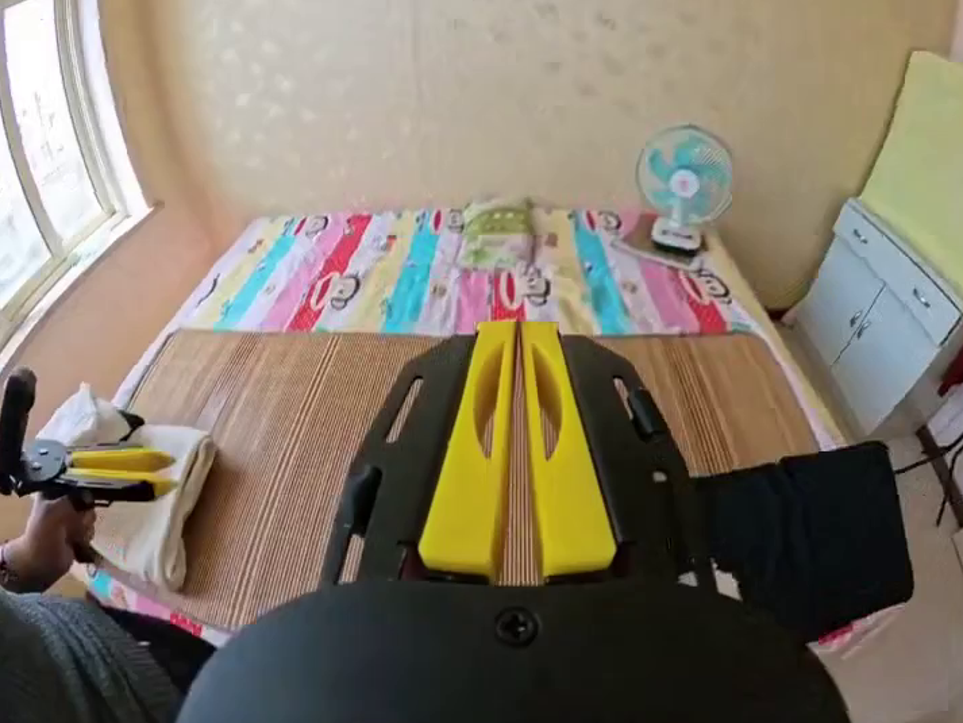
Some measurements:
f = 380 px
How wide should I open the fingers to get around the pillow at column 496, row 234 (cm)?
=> about 28.0 centimetres
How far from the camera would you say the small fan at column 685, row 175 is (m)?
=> about 1.195 metres
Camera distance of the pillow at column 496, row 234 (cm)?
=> about 139.3 centimetres
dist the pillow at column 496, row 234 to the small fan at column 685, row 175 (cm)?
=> about 72.5 centimetres
